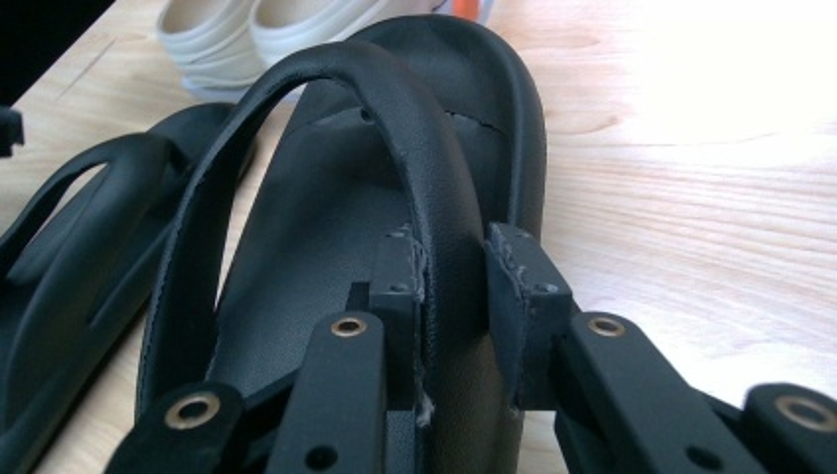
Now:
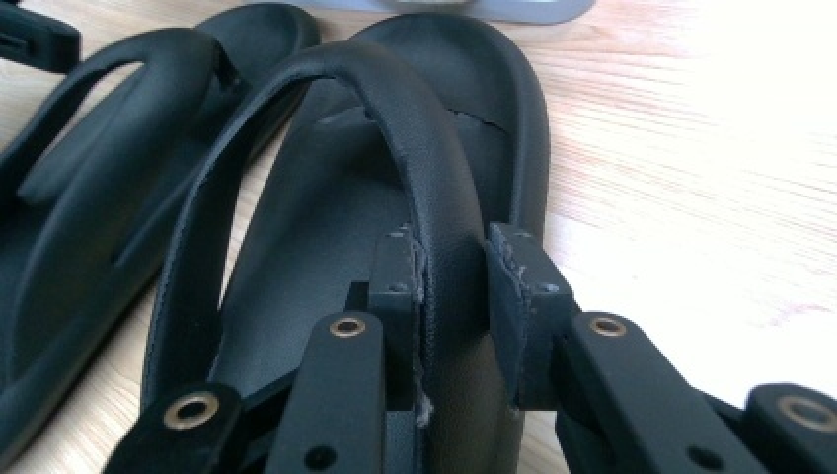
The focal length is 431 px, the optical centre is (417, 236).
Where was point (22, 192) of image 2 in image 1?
[10, 275]
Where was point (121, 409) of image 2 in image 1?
[100, 449]
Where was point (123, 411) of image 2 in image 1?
[100, 449]
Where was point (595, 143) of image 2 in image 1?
hidden
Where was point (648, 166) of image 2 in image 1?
hidden
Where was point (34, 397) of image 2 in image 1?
[22, 445]
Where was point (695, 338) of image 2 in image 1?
hidden
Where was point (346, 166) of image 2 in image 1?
moved
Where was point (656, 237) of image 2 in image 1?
hidden
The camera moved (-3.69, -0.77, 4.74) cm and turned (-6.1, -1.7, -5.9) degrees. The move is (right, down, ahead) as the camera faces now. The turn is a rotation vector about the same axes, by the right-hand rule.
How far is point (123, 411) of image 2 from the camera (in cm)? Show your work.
In image 1: (100, 449)
Lens distortion: small
With the camera's turn undone = (100, 449) rotated by (6.1, 1.7, 5.9) degrees = (115, 361)
Shift in y = 361 − 411 = -50 px
Pixels from centre = 361 − 236 = 125 px
Depth = (focal length × move down − pixels from centre × move ahead) ÷ shift = (431 × (-0.77) − 125 × 4.74) ÷ (-50) = (-331.87 − 592.5) ÷ (-50) = -924.37 ÷ (-50) = 18.5 cm
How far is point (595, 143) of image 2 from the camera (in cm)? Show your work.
In image 1: hidden, so can't triangulate
Estimated depth ≈ 17.2 cm
